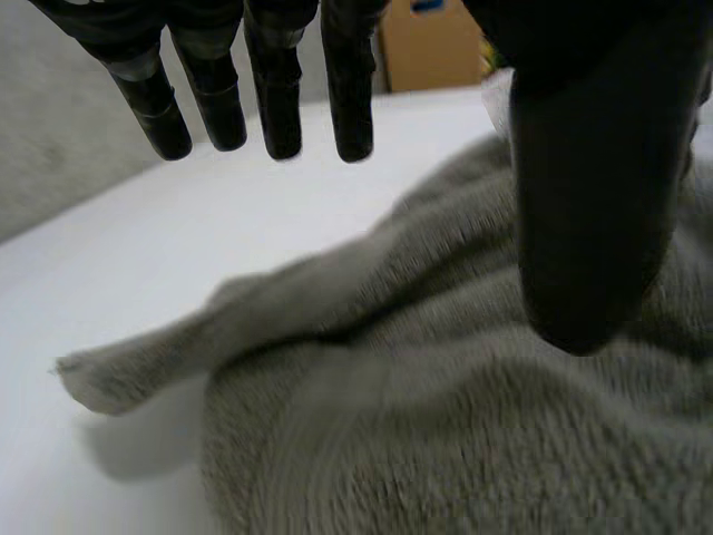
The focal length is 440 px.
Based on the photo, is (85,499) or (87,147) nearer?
(85,499)

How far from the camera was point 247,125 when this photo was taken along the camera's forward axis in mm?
828

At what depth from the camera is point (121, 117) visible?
651 millimetres

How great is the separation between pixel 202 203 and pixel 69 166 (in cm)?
20.4

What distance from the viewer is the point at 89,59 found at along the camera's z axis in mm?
602

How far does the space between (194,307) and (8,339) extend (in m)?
0.155

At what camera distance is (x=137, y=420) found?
0.915 feet

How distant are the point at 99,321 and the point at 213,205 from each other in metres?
0.227

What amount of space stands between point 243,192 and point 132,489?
1.353 ft

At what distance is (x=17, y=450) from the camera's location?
10.65 inches

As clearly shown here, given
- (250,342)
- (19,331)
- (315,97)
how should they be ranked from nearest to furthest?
(250,342), (19,331), (315,97)

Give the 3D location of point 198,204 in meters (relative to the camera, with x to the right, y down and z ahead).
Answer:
(-0.205, -0.086, 0.563)

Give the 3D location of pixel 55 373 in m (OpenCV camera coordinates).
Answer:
(-0.227, 0.077, 0.325)

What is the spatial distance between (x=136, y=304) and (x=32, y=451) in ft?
0.487

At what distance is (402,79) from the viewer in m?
1.258

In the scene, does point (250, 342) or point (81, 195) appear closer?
point (250, 342)

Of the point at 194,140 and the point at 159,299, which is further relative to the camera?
the point at 194,140

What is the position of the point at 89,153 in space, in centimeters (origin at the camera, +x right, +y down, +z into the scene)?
(-38.1, -16.8, 61.6)

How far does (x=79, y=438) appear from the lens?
0.274 m

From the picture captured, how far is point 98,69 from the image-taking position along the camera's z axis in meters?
0.613

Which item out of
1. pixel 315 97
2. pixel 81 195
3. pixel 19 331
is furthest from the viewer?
pixel 315 97

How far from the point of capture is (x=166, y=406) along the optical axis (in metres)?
0.285

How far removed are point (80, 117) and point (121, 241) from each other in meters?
0.232
